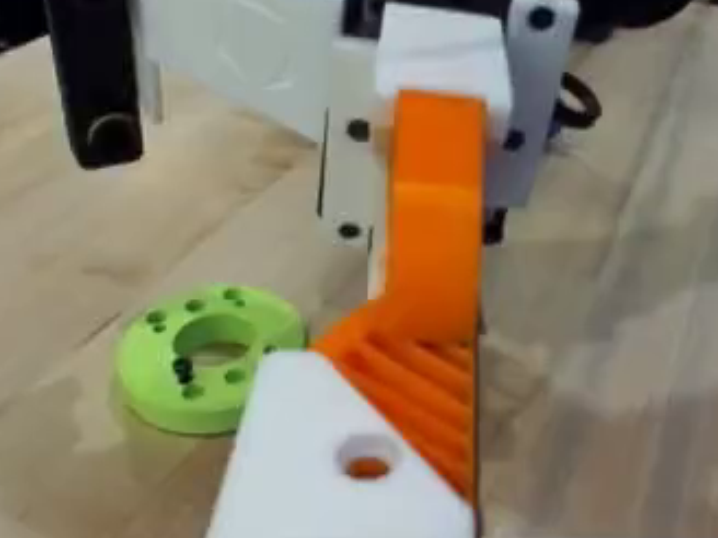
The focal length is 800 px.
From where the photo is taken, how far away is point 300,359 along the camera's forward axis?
15.9 cm

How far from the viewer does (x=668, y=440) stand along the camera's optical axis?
1.187 feet

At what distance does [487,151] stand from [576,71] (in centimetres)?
57.2

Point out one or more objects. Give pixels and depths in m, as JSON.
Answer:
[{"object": "lime disc", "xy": [211, 355], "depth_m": 0.409}]

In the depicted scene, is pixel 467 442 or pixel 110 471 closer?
pixel 467 442

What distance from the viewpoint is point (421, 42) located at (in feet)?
0.649

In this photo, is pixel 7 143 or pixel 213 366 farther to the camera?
pixel 7 143

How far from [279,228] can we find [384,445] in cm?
37.9

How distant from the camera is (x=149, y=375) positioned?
37.7 centimetres

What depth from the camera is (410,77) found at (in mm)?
183

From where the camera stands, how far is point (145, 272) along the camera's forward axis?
474mm

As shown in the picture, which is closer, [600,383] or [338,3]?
[338,3]

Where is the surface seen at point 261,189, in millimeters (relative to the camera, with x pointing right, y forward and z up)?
(-63, 546, 53)

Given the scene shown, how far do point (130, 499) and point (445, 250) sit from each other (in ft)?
0.788

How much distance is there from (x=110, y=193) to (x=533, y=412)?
1.035 ft

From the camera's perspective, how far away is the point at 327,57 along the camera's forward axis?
259 mm

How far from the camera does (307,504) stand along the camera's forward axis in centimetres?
12.5

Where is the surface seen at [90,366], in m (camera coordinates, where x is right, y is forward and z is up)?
(-0.129, 0.413, -0.048)
